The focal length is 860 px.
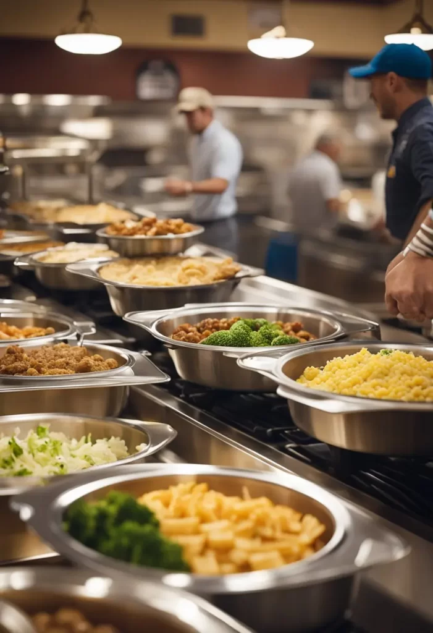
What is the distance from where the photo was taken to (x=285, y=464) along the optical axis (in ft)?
5.95

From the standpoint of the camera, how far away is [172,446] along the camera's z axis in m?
2.13

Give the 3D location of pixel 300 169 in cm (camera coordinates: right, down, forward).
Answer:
(77, -136, 793)

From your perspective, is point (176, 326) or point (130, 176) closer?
point (176, 326)

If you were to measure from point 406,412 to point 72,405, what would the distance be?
85 cm

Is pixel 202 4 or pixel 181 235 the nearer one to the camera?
pixel 181 235

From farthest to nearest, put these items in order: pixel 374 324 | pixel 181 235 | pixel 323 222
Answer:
1. pixel 323 222
2. pixel 181 235
3. pixel 374 324

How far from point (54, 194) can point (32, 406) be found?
612 centimetres

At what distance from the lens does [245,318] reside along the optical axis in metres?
2.67

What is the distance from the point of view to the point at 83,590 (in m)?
1.15

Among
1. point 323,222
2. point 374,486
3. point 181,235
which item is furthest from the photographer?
point 323,222

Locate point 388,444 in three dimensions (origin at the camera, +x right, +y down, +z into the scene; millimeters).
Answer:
(323, 240, 1613)

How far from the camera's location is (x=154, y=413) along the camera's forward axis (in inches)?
90.3

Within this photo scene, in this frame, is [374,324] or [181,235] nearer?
[374,324]

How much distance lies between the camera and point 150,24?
30.4ft

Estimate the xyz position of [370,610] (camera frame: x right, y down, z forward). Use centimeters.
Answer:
(24, 45, 133)

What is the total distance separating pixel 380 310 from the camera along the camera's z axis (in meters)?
5.73

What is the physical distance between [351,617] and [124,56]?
9057 millimetres

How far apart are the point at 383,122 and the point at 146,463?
9402 mm

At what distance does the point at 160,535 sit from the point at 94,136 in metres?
8.09

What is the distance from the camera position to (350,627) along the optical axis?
129 cm

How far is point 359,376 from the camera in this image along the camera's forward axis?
1798mm

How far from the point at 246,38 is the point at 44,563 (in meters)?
8.92
